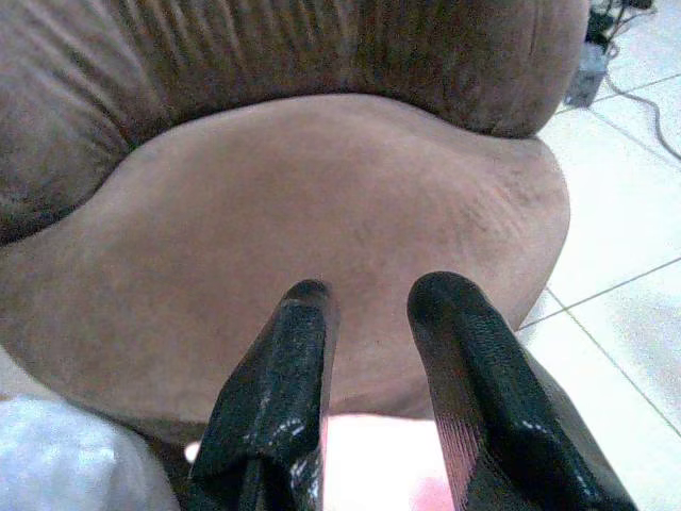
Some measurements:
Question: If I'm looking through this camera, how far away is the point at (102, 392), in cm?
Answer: About 43.8 centimeters.

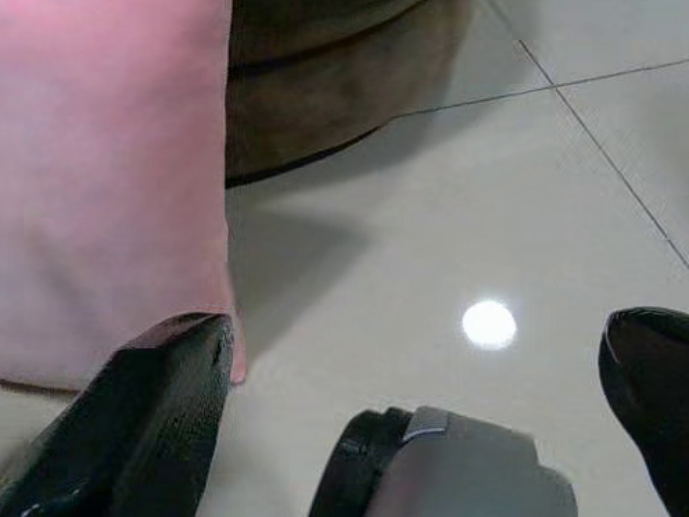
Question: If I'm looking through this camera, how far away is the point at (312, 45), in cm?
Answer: About 50.9 centimeters.

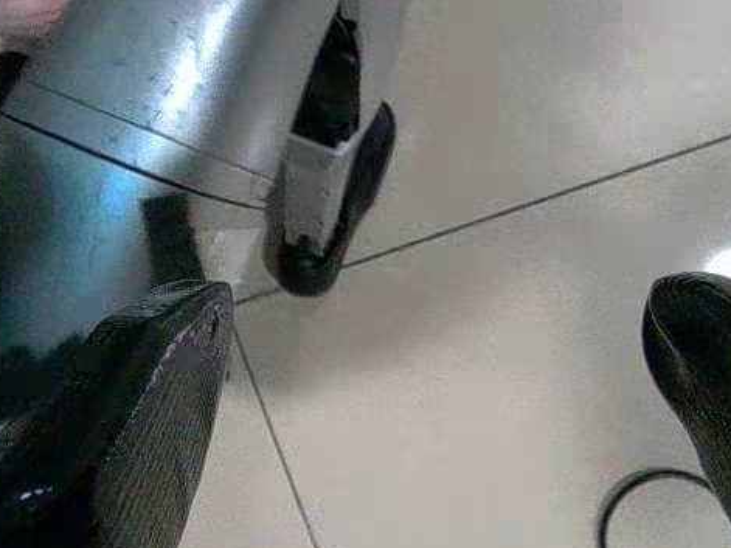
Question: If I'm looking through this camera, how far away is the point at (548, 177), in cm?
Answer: About 54.8 centimeters.

